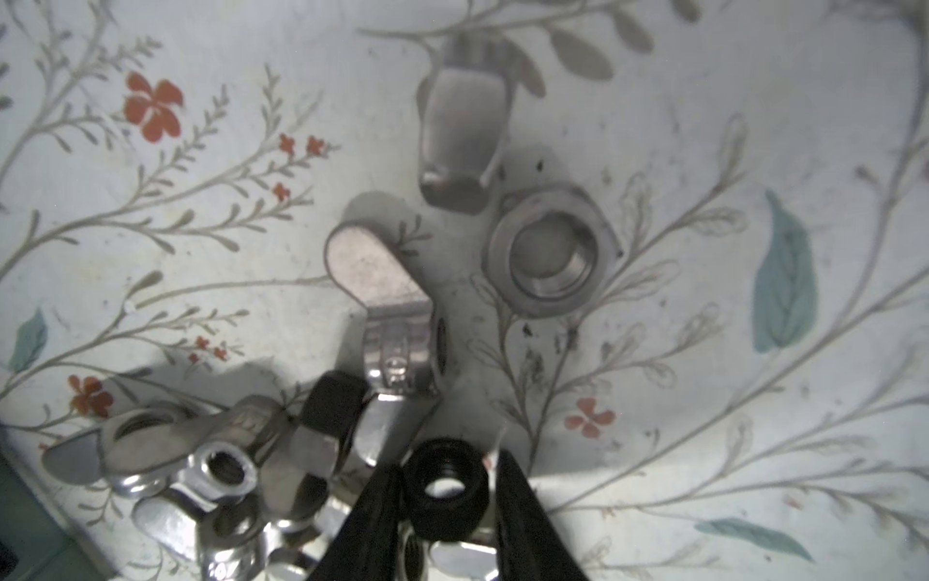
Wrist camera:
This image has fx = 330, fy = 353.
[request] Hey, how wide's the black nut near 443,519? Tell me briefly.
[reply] 2.1 cm or so.
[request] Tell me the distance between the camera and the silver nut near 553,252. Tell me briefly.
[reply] Close to 7.2 cm.
